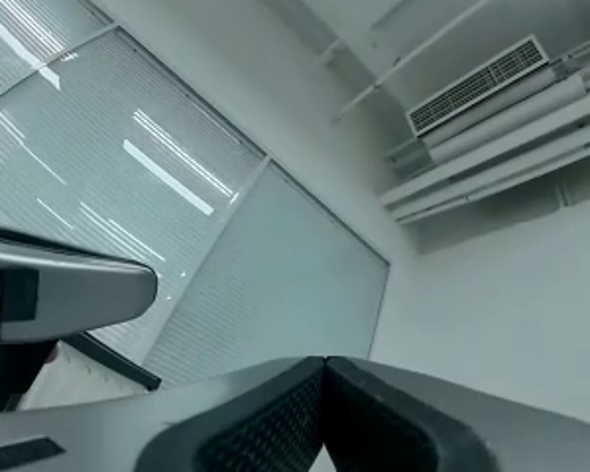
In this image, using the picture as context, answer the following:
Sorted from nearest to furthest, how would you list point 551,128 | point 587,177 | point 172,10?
point 551,128
point 587,177
point 172,10

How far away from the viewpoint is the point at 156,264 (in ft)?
3.855

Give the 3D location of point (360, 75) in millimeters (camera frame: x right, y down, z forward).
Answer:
(467, -1177, 1961)

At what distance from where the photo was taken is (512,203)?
5.599 ft

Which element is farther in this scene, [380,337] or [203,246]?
[380,337]

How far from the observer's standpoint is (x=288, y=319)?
1.462 metres

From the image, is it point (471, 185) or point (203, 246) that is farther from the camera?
point (471, 185)

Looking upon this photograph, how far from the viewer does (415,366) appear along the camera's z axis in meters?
1.621

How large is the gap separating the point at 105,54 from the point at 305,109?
130.7 cm

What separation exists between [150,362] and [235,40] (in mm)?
1965

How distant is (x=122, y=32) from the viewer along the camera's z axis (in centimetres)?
132.6

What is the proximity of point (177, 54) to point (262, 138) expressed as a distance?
708 millimetres

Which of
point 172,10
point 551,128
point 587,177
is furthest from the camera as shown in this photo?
point 172,10

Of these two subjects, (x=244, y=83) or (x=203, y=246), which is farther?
(x=244, y=83)

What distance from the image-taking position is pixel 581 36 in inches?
43.72

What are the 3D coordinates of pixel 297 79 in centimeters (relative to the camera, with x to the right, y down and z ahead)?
(0.5, -117.3, 206.3)

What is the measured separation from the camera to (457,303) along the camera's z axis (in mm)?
1651

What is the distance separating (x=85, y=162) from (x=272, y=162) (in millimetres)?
962

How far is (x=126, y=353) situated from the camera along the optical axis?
1.007m

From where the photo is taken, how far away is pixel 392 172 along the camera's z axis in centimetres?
239.9

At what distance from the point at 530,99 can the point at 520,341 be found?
1281 mm

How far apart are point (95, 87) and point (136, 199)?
601 mm

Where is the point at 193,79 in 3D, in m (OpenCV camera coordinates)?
(-0.588, -0.870, 1.526)
